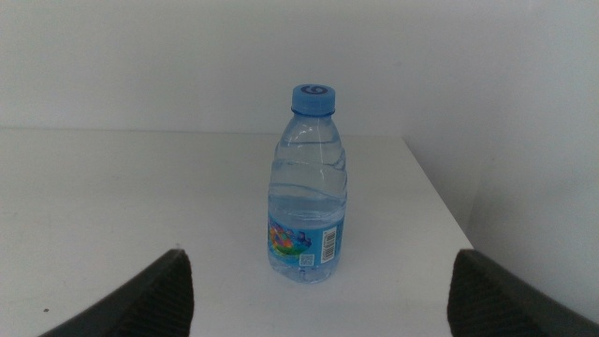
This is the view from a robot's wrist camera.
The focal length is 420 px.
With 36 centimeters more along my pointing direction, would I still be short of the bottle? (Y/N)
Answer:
N
